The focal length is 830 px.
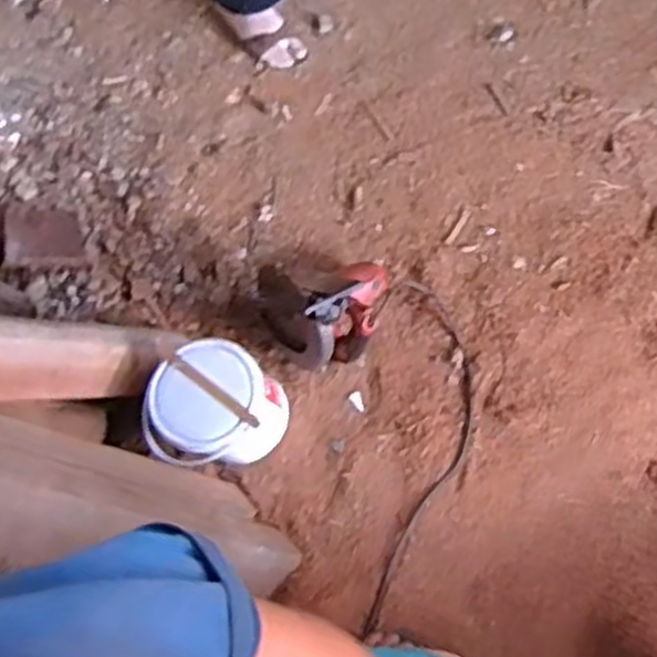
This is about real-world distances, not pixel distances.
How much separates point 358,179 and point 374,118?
15.3 cm

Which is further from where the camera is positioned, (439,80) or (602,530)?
(439,80)

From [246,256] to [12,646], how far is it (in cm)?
141.0

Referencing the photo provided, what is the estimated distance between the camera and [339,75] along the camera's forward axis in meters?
1.783

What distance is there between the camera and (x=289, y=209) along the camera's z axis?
5.456 ft

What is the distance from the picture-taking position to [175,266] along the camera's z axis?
1665 mm

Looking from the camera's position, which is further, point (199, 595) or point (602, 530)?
point (602, 530)

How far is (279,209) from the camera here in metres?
1.663

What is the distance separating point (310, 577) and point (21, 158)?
1.019m

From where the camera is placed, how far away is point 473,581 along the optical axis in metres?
1.400

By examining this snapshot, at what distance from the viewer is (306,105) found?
69.43 inches

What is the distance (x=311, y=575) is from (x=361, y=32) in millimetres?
1136

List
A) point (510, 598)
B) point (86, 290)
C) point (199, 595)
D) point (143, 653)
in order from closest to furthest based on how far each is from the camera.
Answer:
point (143, 653) < point (199, 595) < point (510, 598) < point (86, 290)

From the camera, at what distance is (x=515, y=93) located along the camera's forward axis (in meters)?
1.714

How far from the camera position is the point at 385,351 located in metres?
1.545

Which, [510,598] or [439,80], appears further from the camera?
[439,80]

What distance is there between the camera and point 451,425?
1.473 metres

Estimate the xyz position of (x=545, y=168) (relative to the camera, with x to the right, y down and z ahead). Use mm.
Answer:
(446, -323, 1638)

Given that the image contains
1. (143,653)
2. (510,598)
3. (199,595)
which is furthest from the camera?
(510,598)

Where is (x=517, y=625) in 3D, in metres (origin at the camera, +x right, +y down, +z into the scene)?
(0.324, 0.505, 1.369)

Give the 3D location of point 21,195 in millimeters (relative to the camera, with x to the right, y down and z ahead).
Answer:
(-588, -260, 1751)

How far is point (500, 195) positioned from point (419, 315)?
0.999ft

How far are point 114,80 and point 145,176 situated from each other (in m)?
0.250
